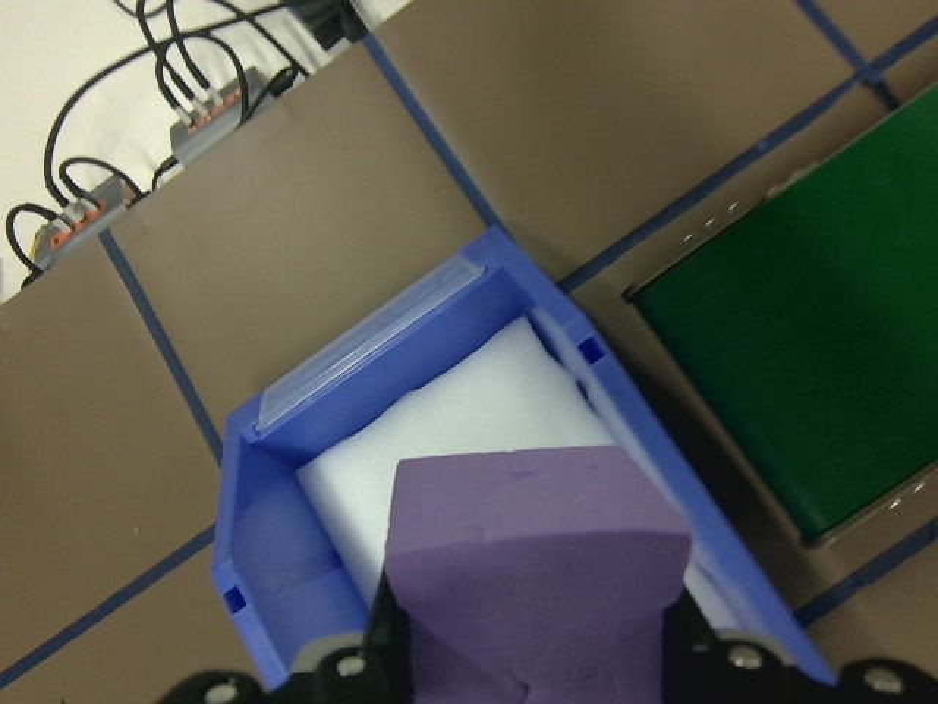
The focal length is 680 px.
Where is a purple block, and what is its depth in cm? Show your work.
Position in the image: (535, 563)
Edges: (389, 574), (682, 574)
Size in pixels = 682 − 389 = 293 px
True size ≈ 5.7 cm
Depth = focal length × true size / size in pixels = 680 × 5.7 / 293 = 13.2 cm
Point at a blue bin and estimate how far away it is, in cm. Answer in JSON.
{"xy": [287, 593], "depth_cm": 33.4}
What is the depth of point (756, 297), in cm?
34.7
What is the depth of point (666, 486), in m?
0.279
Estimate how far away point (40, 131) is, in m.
0.575
